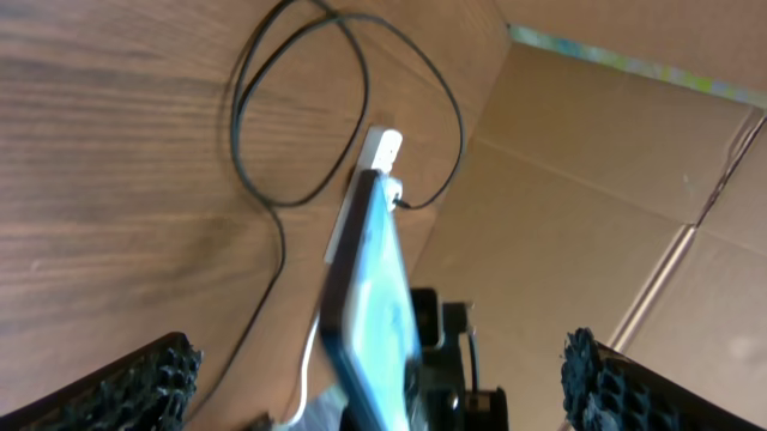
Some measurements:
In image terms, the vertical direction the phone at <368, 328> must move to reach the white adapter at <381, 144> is up.
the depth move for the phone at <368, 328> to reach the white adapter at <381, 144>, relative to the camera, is farther
